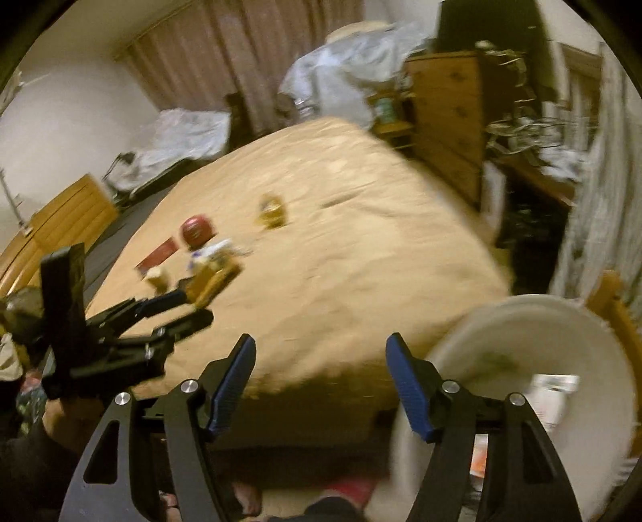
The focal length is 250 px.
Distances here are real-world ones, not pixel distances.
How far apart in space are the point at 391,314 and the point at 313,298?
0.098 m

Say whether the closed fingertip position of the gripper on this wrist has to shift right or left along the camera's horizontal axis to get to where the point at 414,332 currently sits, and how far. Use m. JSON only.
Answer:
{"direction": "right", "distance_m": 0.095}

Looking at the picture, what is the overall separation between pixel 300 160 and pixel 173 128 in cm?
197.8

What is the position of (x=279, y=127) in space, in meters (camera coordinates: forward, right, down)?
(2.205, -0.444, -1.500)

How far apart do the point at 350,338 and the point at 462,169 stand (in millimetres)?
1260

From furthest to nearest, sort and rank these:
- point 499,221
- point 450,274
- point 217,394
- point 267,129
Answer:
point 267,129
point 499,221
point 450,274
point 217,394

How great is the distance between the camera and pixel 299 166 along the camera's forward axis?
2.239 feet

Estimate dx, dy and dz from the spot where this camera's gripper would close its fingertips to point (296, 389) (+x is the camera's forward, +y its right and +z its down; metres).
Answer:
(0.125, -0.030, 0.095)

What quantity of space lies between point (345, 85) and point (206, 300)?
1.858 meters

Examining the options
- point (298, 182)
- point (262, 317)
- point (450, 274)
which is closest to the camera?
point (450, 274)

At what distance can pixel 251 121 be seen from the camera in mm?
2099

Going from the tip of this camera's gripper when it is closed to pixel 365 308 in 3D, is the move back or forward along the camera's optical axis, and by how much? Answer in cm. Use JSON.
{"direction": "forward", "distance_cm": 14.3}

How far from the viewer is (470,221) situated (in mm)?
1065

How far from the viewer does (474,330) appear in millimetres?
195

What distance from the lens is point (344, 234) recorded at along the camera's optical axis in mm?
367

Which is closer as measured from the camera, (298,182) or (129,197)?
(298,182)

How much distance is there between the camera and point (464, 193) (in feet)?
3.792

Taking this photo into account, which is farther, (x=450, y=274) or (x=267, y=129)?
(x=267, y=129)

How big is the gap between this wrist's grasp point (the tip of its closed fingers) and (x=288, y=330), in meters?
0.167

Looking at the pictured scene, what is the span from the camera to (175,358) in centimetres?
30.9

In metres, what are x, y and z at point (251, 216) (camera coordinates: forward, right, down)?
(0.529, -0.159, -0.126)

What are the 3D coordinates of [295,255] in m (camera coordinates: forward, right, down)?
(0.372, -0.041, -0.026)

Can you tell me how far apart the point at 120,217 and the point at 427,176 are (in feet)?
7.440

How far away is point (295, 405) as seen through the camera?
25.7 centimetres

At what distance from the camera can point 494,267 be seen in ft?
0.900

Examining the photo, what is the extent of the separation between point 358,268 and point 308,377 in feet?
0.481

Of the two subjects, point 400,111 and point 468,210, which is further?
point 400,111
